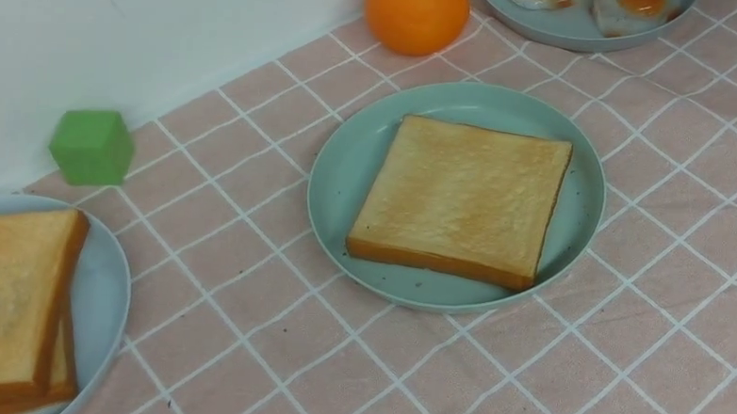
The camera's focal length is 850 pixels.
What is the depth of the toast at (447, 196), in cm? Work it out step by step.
Actual size ~ 11.8 cm
Edge pixels: (374, 181), (551, 218)
Size in the image = sqrt((551 - 374)**2 + (218 - 181)**2) = 181 px
Distance = focal length * actual size / size in the image = 850 * 11.8 / 181 = 55.4 cm
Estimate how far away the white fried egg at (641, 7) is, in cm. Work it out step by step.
Actual size ~ 7.0 cm
Edge pixels: (592, 12), (677, 4)
Size in the image = sqrt((677 - 592)**2 + (12 - 4)**2) = 85 px
Distance = focal length * actual size / size in the image = 850 * 7.0 / 85 = 70.0 cm
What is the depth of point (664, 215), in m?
0.57
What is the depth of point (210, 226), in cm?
56.3
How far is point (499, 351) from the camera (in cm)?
49.7
